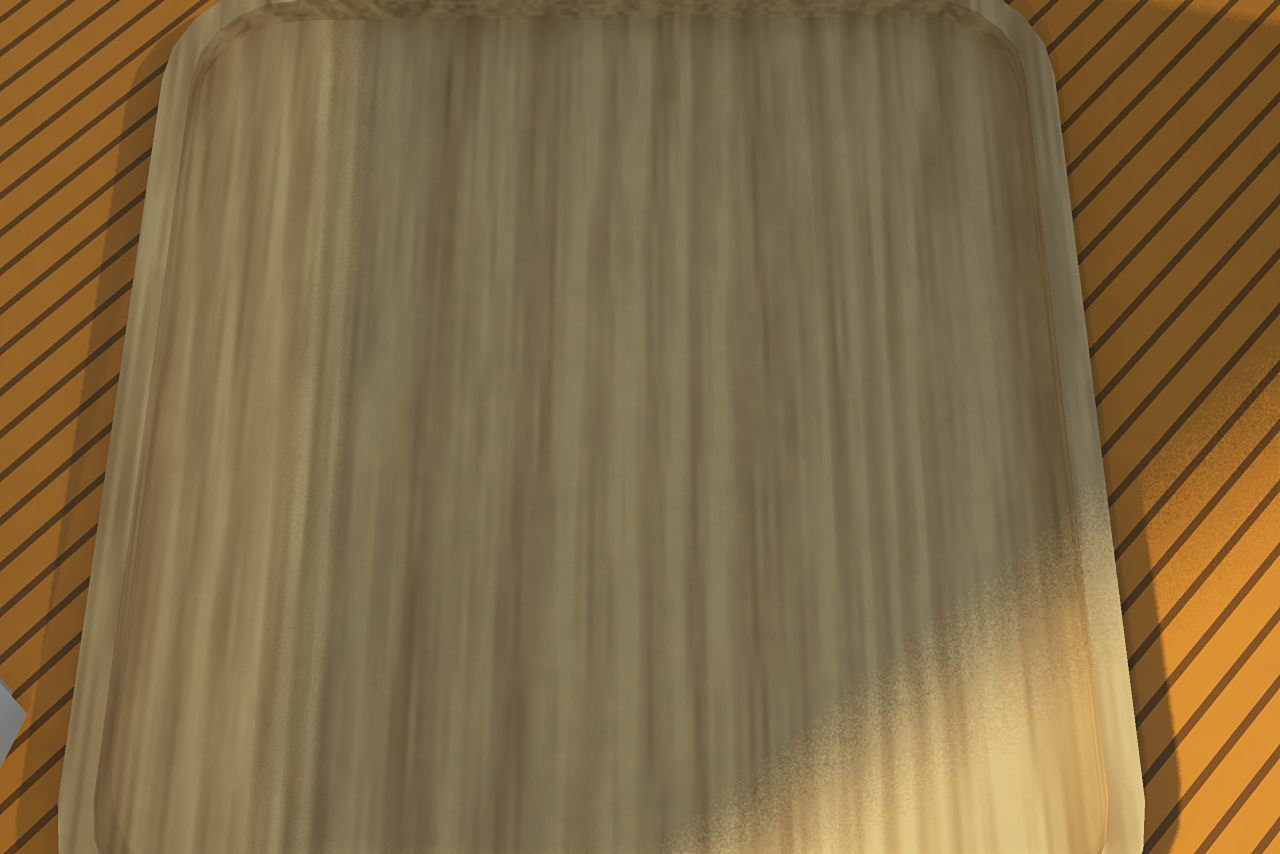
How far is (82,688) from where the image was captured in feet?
1.348

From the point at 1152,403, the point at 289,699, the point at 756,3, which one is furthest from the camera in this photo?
the point at 756,3

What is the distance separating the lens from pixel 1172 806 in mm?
409

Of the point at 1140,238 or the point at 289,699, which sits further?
the point at 1140,238

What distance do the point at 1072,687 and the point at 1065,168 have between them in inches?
5.21

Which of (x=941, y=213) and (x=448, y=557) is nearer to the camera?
(x=448, y=557)

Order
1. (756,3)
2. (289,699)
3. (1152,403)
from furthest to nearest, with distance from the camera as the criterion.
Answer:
1. (756,3)
2. (1152,403)
3. (289,699)

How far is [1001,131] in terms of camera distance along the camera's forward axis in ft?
1.597

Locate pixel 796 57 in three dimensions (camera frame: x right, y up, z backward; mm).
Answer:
(41, 96, -498)

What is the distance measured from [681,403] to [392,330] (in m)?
0.072

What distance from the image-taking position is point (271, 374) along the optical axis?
0.456 metres

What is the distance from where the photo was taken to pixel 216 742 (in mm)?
413

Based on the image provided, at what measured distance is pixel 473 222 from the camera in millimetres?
475

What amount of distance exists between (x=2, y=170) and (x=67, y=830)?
0.180 metres

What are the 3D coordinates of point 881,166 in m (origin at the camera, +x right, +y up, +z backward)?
(0.061, 0.066, -0.482)

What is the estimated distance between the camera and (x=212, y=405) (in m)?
0.452

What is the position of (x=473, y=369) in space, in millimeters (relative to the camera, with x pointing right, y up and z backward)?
(-40, 14, -456)

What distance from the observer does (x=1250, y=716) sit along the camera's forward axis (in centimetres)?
41.8

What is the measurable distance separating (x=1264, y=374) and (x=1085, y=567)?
0.076 metres

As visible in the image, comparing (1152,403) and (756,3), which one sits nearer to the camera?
(1152,403)

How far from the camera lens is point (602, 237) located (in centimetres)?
47.3

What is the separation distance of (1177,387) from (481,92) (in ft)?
0.622
